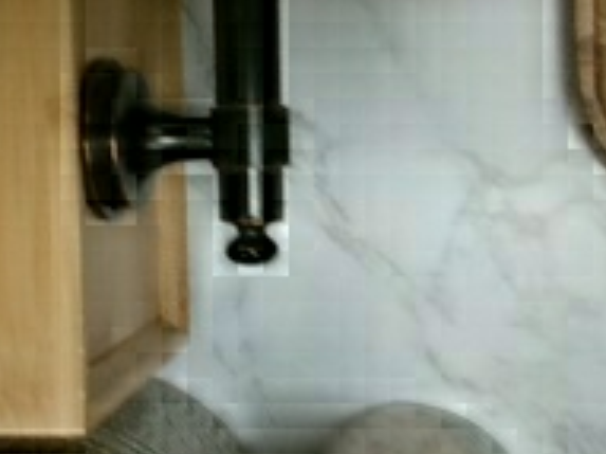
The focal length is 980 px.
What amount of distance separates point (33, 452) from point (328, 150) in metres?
0.158

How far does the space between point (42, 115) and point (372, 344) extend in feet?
0.590

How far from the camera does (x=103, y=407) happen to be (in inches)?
11.60

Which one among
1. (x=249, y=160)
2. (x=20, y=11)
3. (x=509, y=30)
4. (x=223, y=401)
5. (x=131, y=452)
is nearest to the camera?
(x=20, y=11)

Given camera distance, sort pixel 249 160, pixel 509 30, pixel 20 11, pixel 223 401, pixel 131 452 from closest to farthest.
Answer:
pixel 20 11 → pixel 249 160 → pixel 131 452 → pixel 509 30 → pixel 223 401

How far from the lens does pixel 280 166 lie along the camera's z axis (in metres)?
0.301

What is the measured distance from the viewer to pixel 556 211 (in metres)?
0.379

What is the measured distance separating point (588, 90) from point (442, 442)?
0.139 m

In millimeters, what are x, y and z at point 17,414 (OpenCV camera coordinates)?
(-79, 52, 274)

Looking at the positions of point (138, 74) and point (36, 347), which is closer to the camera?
point (36, 347)

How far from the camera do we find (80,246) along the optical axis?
0.268 meters

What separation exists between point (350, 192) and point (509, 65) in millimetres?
79

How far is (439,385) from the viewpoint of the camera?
1.285 feet

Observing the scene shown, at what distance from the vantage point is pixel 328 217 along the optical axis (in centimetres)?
39.2

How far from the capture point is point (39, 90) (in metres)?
0.264

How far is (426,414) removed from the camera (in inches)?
15.35

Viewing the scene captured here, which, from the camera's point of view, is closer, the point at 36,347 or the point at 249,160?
the point at 36,347

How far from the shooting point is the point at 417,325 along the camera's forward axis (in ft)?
1.282

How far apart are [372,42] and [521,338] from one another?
0.423 ft

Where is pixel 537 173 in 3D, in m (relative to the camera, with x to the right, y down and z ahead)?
(0.091, -0.021, 0.378)

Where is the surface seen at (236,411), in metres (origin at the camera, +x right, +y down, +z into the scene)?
(-0.027, 0.075, 0.403)

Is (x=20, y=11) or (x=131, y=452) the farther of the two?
(x=131, y=452)

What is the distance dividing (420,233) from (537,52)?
0.083 m
